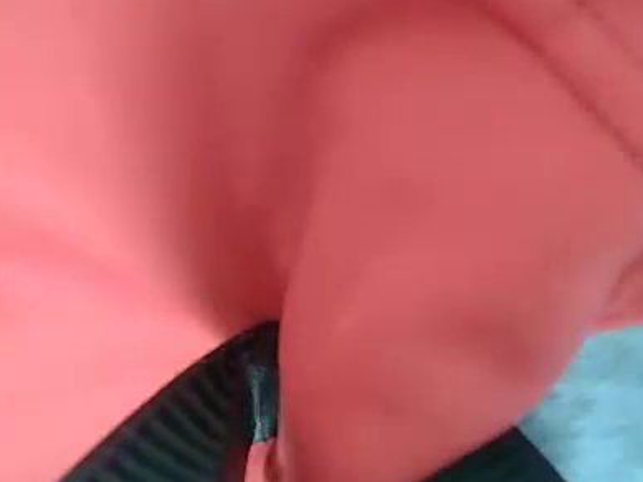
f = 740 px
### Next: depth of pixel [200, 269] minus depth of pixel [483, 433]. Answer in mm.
~30 millimeters

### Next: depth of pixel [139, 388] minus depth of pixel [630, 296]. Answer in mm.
~31 millimeters

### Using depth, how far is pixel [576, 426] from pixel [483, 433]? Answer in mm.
~51 millimeters

